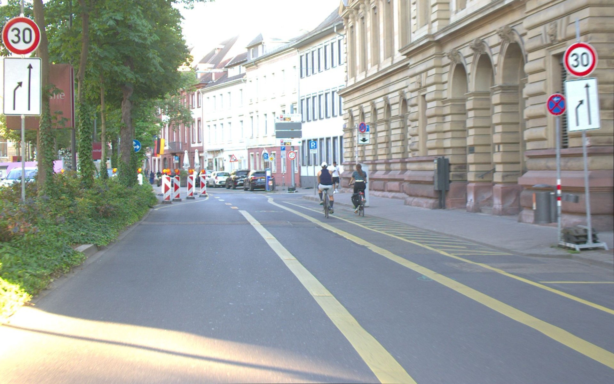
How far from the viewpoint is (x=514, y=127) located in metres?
30.1

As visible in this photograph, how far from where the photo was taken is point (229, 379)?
7924 mm

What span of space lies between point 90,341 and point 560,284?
289 inches

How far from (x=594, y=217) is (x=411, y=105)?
24.5 meters

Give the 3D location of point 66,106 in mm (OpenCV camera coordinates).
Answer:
(-4761, -1630, 21916)

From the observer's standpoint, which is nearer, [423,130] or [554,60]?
[554,60]

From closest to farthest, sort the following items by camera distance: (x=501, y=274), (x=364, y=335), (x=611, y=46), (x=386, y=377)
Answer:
(x=386, y=377), (x=364, y=335), (x=501, y=274), (x=611, y=46)

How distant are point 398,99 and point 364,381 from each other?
42.0 meters

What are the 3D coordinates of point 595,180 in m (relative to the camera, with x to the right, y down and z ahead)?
(6.02, -0.15, 22.67)

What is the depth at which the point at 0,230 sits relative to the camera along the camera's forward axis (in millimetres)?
12975

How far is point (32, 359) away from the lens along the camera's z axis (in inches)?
338

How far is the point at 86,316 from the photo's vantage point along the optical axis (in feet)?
36.2

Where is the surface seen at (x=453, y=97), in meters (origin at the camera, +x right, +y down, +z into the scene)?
(4.95, -3.01, 36.57)

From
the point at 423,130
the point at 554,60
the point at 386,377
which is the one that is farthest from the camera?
the point at 423,130

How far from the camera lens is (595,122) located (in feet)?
62.3

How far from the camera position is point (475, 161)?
3566 centimetres

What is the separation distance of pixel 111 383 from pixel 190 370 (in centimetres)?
69

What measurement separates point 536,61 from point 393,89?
22854mm

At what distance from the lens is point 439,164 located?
37594 mm

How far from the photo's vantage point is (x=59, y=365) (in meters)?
8.41

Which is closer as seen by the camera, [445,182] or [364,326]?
[364,326]

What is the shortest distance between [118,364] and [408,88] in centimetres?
3975
